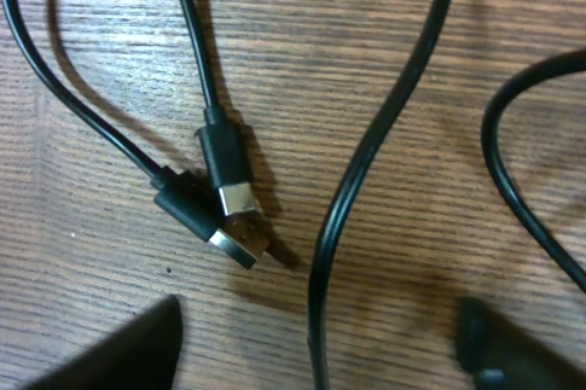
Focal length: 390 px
Question: What's the real length of the small plug at <228, 170>, longest dimension, in cm? A rough figure will do.
Answer: Approximately 3 centimeters.

Question: the depth at the small plug at <228, 170>, in cm? A rough figure will do.
Answer: Approximately 10 centimeters.

